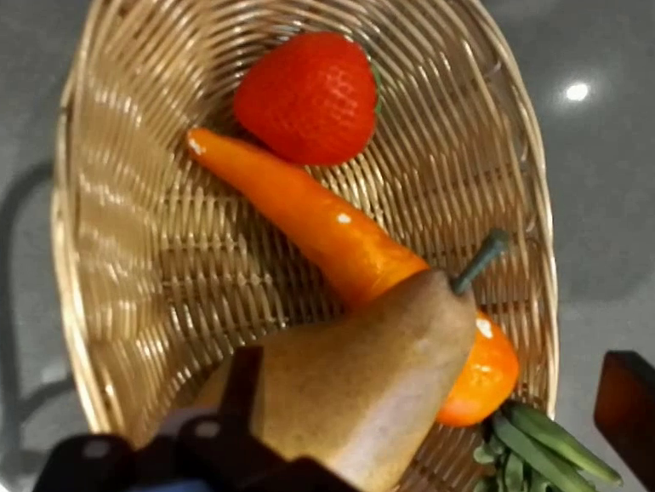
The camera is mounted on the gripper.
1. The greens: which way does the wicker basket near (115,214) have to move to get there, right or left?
right
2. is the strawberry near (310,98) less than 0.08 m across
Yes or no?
yes
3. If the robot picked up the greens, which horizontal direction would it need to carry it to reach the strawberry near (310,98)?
left
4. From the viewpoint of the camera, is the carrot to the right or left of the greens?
left
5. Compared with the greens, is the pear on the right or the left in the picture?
left
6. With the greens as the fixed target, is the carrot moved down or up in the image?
down
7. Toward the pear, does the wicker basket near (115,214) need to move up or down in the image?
down
